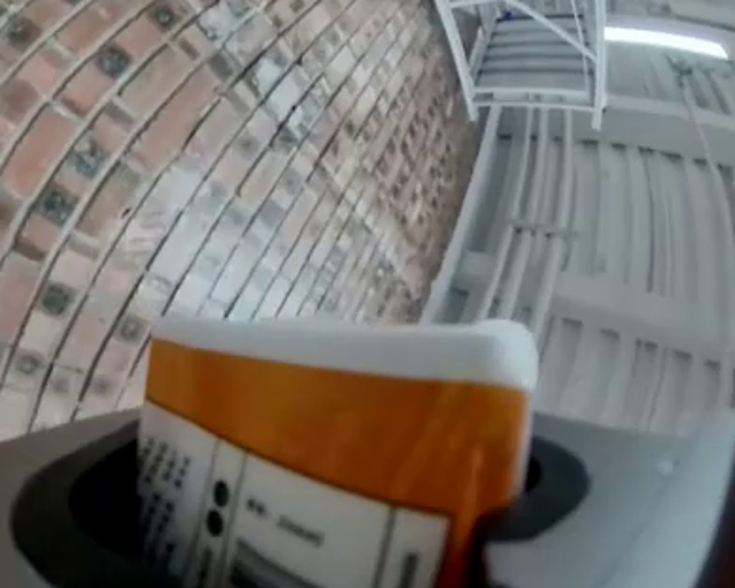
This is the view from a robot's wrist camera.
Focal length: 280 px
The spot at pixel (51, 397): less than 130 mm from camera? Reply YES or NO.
NO
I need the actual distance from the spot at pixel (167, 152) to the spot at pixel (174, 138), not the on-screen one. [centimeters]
approximately 2.2 cm
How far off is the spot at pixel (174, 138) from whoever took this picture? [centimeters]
approximately 29.9 cm
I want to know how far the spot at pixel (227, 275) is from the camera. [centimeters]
approximately 44.4 cm
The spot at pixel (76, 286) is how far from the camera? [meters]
approximately 0.244 m
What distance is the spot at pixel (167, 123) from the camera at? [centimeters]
approximately 28.2 cm
